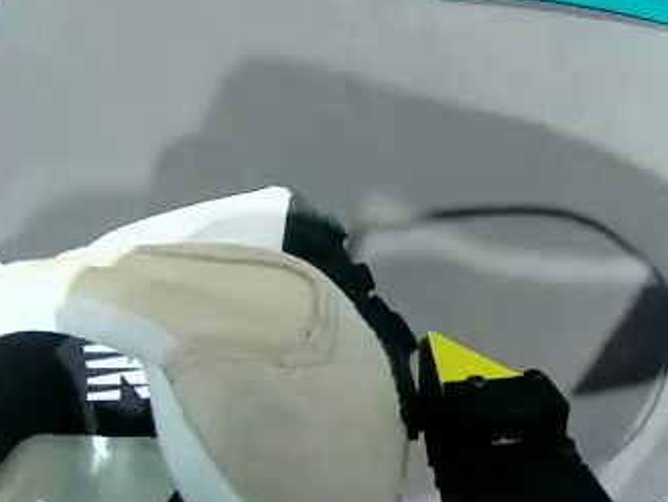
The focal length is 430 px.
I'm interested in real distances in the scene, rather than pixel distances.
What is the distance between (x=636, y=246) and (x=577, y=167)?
10.5 cm

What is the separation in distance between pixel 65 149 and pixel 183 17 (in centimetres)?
13.2

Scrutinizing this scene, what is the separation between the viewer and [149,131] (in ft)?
0.894

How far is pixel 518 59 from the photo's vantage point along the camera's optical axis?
1.057ft

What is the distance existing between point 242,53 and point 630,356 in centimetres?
43.2

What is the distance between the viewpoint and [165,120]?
0.901 feet

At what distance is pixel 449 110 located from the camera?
1.015ft

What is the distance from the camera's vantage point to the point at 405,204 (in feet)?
0.989

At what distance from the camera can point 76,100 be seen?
0.263 metres

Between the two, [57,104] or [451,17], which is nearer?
[57,104]

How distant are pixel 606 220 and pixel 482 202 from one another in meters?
0.134

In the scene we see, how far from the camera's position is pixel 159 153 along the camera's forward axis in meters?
0.274

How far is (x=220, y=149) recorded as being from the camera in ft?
0.922

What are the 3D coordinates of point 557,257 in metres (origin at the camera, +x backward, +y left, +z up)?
(-0.322, -0.183, -0.010)

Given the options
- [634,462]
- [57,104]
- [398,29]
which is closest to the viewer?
[57,104]

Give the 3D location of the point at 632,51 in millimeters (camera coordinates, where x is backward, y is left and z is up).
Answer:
(-349, -325, 209)

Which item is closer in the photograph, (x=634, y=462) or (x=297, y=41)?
(x=297, y=41)

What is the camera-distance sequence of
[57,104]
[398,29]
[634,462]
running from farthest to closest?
[634,462] → [398,29] → [57,104]

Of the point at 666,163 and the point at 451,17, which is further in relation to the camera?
the point at 666,163

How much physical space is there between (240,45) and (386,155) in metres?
0.135

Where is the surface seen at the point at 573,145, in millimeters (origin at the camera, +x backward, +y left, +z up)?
(-329, -211, 89)

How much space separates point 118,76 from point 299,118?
0.141m

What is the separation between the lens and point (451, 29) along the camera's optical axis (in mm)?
312
